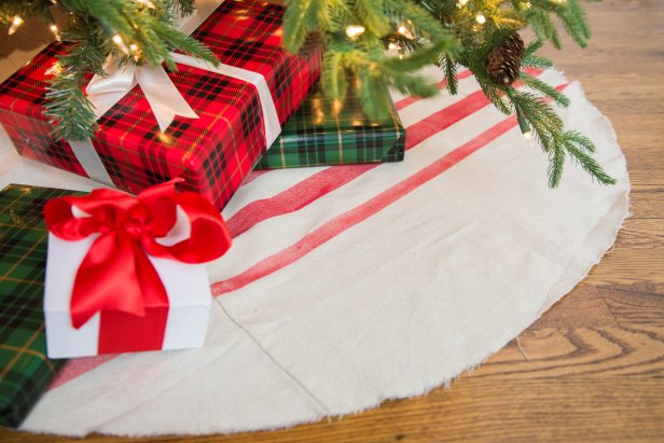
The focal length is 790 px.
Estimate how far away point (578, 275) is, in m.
0.815
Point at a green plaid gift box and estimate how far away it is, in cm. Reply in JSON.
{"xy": [335, 135], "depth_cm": 88.1}
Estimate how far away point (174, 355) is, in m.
0.747
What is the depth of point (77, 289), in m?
0.697
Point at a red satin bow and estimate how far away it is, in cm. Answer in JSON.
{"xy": [133, 244], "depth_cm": 71.4}
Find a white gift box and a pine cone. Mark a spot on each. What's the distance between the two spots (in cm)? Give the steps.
White gift box: pixel (87, 335), depth ≈ 71.5 cm
Pine cone: pixel (506, 60), depth ≈ 78.3 cm
Gap across the image ≈ 47.1 cm
Depth gap = 78.3 - 71.5 = 6.8 cm
Total distance = √(gap across the image² + depth gap²) = √(47.1² + 6.8²) = 47.6 cm
